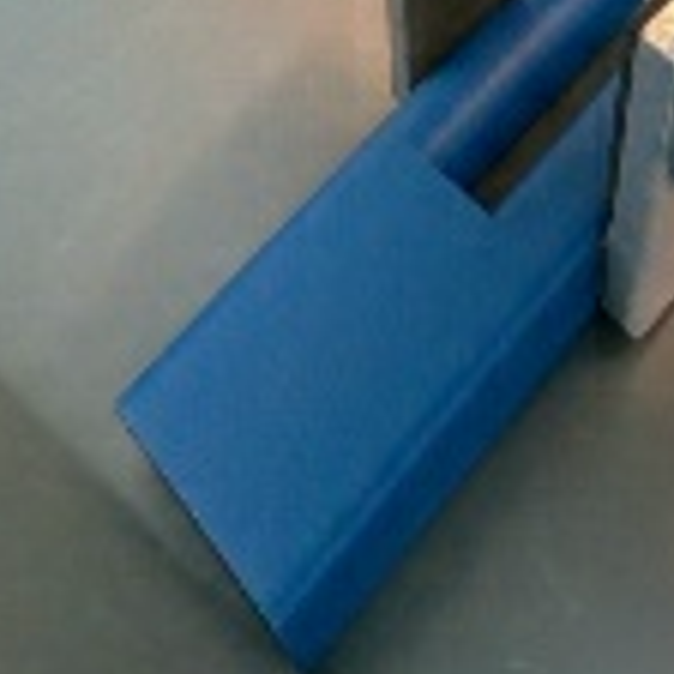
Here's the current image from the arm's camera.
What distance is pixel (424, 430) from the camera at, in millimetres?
128 mm
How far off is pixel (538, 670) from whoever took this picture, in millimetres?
119 mm
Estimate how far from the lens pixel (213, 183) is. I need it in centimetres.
16.6 cm
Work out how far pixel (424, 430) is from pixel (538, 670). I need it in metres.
0.028 m
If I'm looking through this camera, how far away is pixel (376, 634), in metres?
0.126 m
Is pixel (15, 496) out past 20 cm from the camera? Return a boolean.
false
